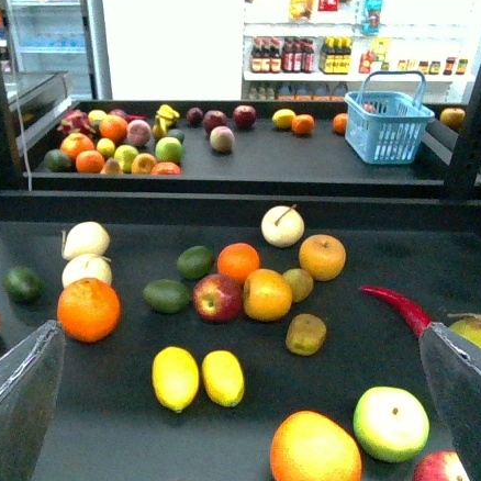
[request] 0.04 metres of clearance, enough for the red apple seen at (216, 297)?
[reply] Nope
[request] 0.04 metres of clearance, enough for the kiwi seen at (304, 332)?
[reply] Nope
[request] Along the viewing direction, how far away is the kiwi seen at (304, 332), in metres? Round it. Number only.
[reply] 0.65
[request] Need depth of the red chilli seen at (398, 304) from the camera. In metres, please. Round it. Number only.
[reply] 0.74
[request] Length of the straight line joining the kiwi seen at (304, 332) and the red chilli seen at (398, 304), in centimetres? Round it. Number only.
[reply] 20
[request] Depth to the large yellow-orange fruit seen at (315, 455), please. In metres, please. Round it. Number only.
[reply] 0.44
